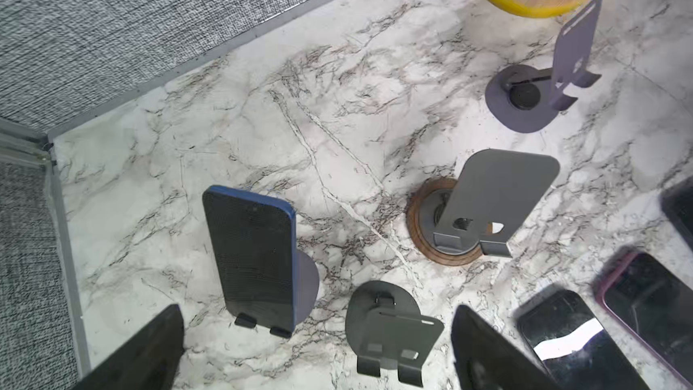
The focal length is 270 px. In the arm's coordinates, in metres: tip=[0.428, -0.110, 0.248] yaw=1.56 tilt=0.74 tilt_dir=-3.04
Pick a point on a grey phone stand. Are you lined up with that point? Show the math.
Grey phone stand: pixel (391, 337)
Spot straight below the gripper: (333, 264)
Error right in the image ~ 0.048 m
Error up in the image ~ -0.045 m
Image right, in the arm's axes = (cos(yaw), sin(yaw)) = (cos(1.56), sin(1.56)) = (0.011, 1.000)
Image up, in the arm's axes = (-sin(yaw), cos(yaw)) = (-1.000, 0.011)
Move = error right * image right + error up * image up = 0.048 * (0.011, 1.000) + (-0.045) * (-1.000, 0.011) = (0.046, 0.048) m
Target = tip + move = (0.428, -0.110) + (0.046, 0.048) = (0.474, -0.062) m
Distance to move = sqrt(0.046**2 + 0.048**2) = 0.066 m
Lined up (within 0.02 m)? 0.066 >= 0.02, so no
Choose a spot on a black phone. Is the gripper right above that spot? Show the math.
Black phone: pixel (583, 360)
Spot straight below the gripper: (333, 264)
Error right in the image ~ 0.248 m
Error up in the image ~ -0.085 m
Image right, in the arm's axes = (cos(yaw), sin(yaw)) = (cos(1.56), sin(1.56)) = (0.011, 1.000)
Image up, in the arm's axes = (-sin(yaw), cos(yaw)) = (-1.000, 0.011)
Move = error right * image right + error up * image up = 0.248 * (0.011, 1.000) + (-0.085) * (-1.000, 0.011) = (0.088, 0.247) m
Target = tip + move = (0.428, -0.110) + (0.088, 0.247) = (0.516, 0.137) m
Distance to move = sqrt(0.088**2 + 0.247**2) = 0.262 m
Lined up (within 0.02 m)? 0.262 >= 0.02, so no
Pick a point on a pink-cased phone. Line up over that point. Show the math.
Pink-cased phone: pixel (632, 254)
Spot straight below the gripper: (333, 264)
Error right in the image ~ 0.312 m
Error up in the image ~ 0.010 m
Image right, in the arm's axes = (cos(yaw), sin(yaw)) = (cos(1.56), sin(1.56)) = (0.011, 1.000)
Image up, in the arm's axes = (-sin(yaw), cos(yaw)) = (-1.000, 0.011)
Move = error right * image right + error up * image up = 0.312 * (0.011, 1.000) + 0.010 * (-1.000, 0.011) = (-0.007, 0.312) m
Target = tip + move = (0.428, -0.110) + (-0.007, 0.312) = (0.421, 0.202) m
Distance to move = sqrt((-0.007)**2 + 0.312**2) = 0.312 m
Lined up before the move (within 0.02 m)? 0.312 >= 0.02, so no
